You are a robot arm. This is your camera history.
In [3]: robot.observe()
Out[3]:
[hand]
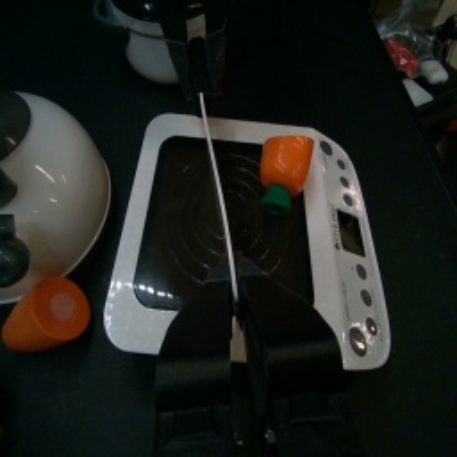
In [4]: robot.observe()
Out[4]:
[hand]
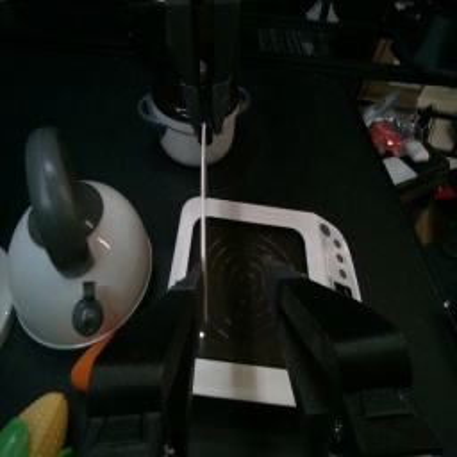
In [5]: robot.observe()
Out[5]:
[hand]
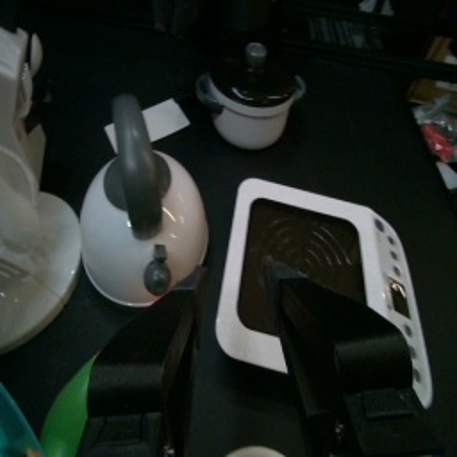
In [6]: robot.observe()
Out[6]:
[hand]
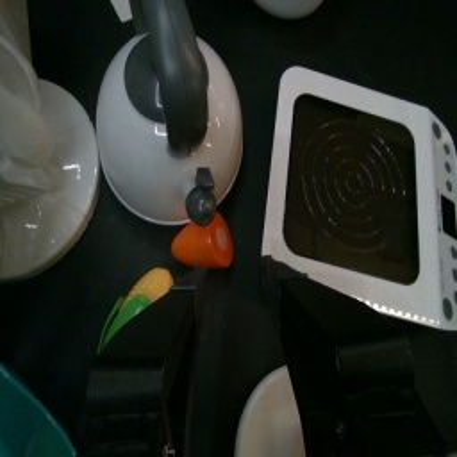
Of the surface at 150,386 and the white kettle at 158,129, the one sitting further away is the white kettle at 158,129.
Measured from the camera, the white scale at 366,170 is 0.243 m away.
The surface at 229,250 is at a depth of 0.224 m.
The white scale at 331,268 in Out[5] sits 0.270 m from the camera.
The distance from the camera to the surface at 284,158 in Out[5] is 0.395 m.
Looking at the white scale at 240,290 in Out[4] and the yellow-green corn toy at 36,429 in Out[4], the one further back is the white scale.
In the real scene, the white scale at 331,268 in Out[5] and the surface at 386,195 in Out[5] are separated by 0.167 m, point to point.
